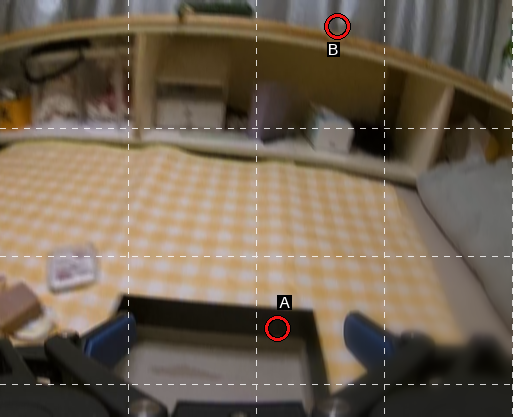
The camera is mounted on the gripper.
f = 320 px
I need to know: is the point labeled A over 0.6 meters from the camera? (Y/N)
N
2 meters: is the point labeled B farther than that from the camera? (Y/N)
N
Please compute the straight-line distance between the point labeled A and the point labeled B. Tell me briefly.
Just about 0.885 meters.
